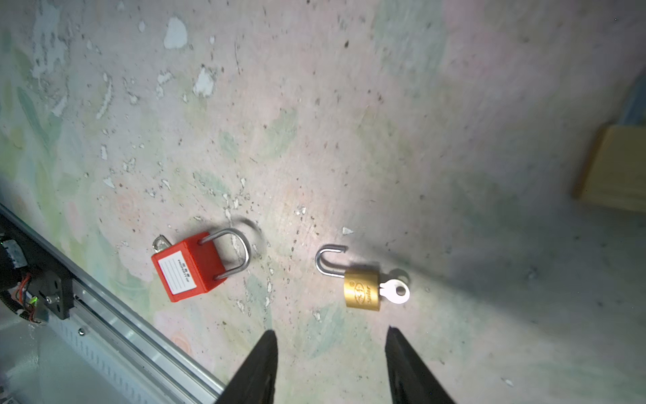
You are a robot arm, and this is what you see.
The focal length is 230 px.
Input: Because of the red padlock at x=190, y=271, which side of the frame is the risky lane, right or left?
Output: left
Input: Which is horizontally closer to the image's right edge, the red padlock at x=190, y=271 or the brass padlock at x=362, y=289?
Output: the brass padlock
